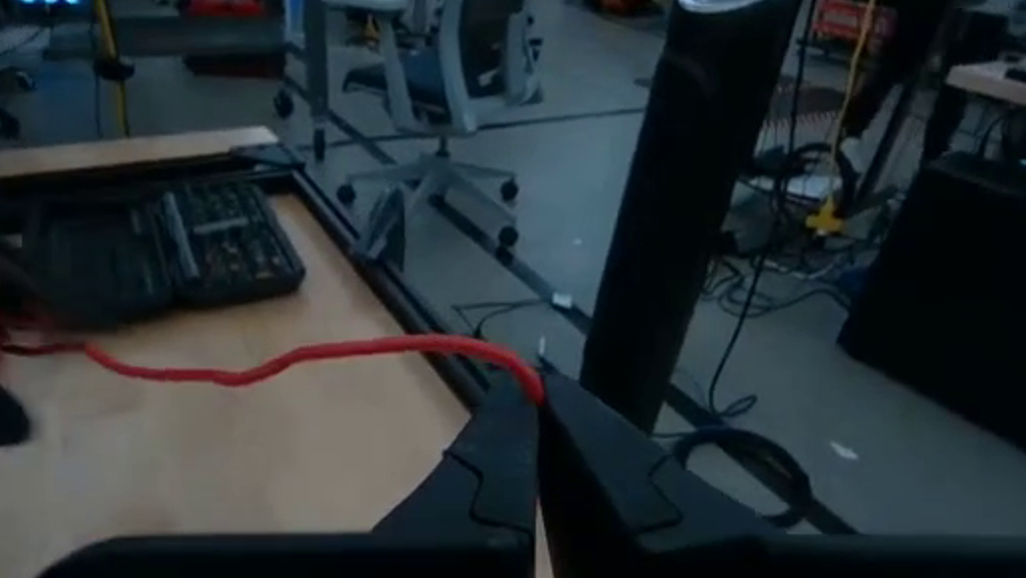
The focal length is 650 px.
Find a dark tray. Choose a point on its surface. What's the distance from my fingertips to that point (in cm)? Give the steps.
Where the fingertips would meet: pixel (535, 400), depth ≈ 10.9 cm
Dark tray: pixel (236, 264), depth ≈ 48.0 cm
Ahead = object depth - fingertip depth = 48.0 - 10.9 = 37.1 cm
Right of the fingertips ≈ -18.7 cm
Down from the fingertips ≈ -3.8 cm
Straight-line distance = √(ahead² + right² + down²) = √(37.1² + (-18.7)² + (-3.8)²) = 41.7 cm
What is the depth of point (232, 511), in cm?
32.4
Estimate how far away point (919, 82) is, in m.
2.20
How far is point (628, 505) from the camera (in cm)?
6.3
